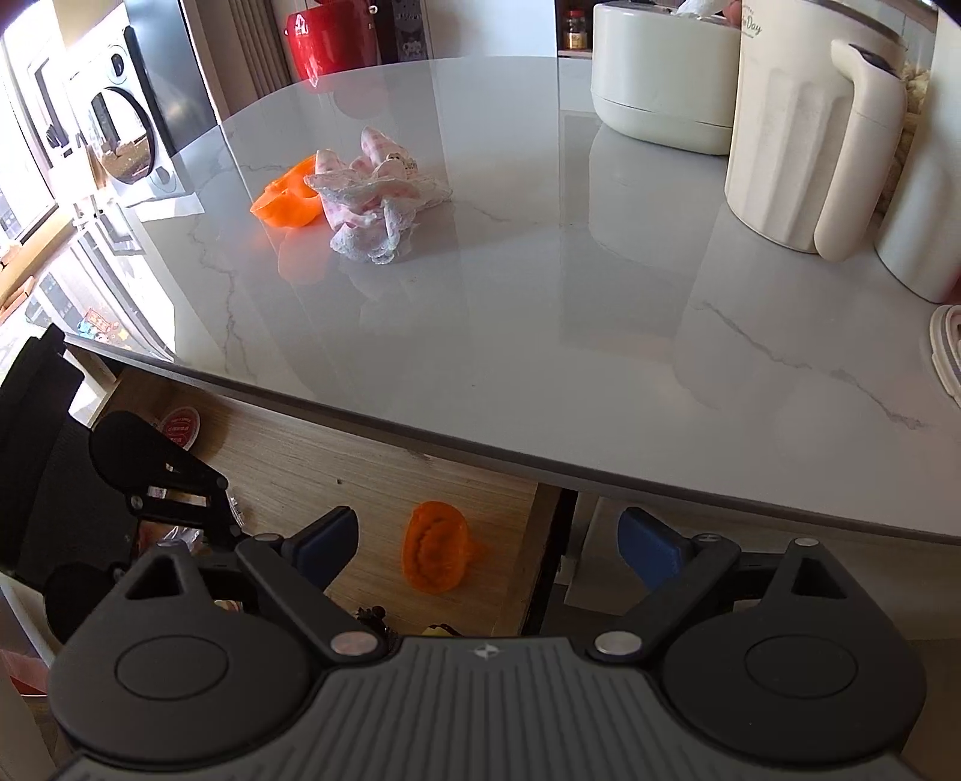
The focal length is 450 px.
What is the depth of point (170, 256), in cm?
26.4
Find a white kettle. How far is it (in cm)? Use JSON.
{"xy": [811, 139], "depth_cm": 14.0}
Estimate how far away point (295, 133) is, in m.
0.385
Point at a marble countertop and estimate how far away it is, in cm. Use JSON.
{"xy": [541, 312], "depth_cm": 18.3}
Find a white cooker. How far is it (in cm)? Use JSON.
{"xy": [660, 84], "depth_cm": 23.0}
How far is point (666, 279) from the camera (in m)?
0.191
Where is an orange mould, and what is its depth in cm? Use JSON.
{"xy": [435, 556], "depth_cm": 29.3}
